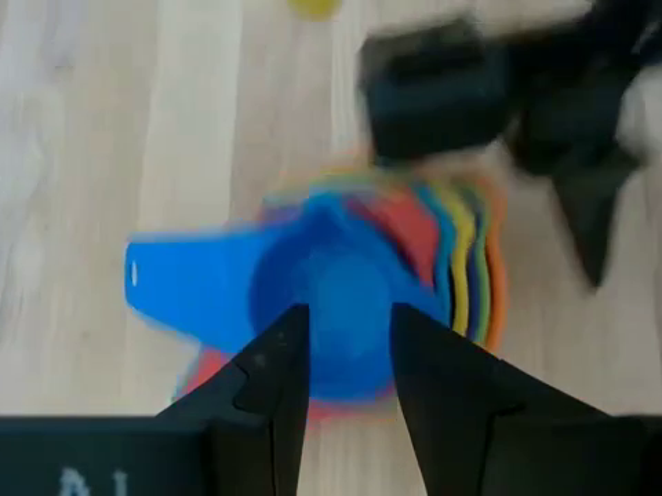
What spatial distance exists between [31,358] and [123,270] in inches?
2.37

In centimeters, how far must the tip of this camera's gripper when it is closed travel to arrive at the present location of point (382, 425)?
9.6

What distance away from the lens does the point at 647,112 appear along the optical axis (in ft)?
0.670

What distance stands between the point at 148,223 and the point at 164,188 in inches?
0.76

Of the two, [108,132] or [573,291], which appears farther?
[108,132]

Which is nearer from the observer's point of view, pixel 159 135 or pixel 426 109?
pixel 426 109

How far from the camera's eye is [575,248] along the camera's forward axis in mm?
154

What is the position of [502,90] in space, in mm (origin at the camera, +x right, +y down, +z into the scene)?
(38, -35, 100)

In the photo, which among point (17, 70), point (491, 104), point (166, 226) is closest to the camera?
point (491, 104)

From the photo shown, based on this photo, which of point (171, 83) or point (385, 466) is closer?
point (385, 466)

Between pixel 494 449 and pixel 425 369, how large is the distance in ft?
0.080

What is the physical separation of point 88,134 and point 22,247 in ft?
0.217

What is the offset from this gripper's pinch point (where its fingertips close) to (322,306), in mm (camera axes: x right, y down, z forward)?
(-8, -2, 25)

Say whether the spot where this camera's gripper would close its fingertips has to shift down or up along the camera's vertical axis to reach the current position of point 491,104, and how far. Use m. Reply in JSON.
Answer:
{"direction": "up", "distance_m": 0.052}

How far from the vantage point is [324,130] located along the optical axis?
21.5 centimetres

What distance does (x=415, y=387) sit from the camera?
0.089 metres

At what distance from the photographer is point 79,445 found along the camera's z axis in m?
0.035

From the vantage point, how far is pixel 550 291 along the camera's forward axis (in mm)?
192

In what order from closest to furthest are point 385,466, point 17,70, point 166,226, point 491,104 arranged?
point 491,104 → point 385,466 → point 166,226 → point 17,70

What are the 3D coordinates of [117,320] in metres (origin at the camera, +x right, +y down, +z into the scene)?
(-0.100, 0.034, 0.205)

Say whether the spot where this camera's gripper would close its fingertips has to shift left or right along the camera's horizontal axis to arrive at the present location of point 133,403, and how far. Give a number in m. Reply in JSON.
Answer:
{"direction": "left", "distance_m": 0.095}

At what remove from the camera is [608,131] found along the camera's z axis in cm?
11.5

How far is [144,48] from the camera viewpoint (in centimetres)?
23.2

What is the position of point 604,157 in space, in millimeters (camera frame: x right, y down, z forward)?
(71, -23, 118)

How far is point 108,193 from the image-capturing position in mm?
218

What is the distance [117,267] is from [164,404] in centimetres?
6.8

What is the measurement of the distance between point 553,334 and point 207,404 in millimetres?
170
